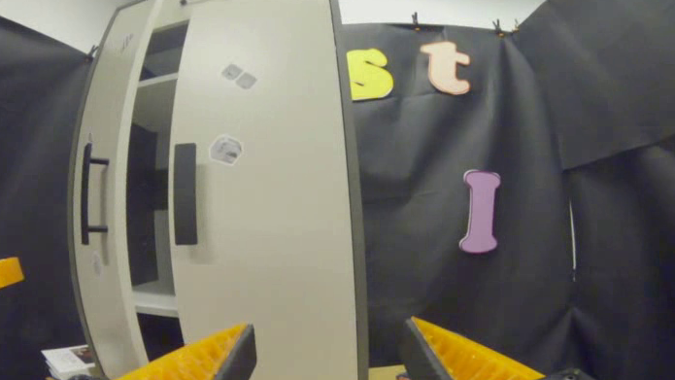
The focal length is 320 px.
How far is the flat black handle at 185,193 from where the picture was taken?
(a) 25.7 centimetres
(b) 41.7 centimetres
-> b
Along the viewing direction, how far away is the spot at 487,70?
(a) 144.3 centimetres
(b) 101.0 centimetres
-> b
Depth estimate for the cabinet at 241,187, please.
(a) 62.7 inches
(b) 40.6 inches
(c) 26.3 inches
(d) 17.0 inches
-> d
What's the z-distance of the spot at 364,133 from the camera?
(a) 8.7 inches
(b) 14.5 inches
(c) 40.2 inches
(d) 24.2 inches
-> c
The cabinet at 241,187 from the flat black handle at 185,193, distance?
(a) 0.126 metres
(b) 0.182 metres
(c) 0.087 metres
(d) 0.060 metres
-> c
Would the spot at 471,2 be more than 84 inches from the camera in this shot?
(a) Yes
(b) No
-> b
